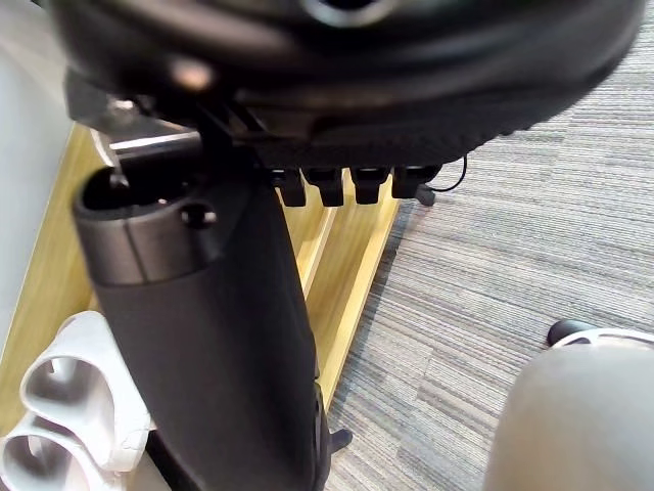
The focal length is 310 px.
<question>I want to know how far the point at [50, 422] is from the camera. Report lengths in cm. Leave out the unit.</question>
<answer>32.5</answer>
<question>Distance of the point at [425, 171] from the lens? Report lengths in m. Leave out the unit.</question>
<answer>0.101</answer>
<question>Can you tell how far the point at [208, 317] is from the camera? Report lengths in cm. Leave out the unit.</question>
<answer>4.6</answer>
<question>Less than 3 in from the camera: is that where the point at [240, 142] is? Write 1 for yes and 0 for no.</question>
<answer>1</answer>
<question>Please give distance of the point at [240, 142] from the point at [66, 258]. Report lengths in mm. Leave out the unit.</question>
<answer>480</answer>
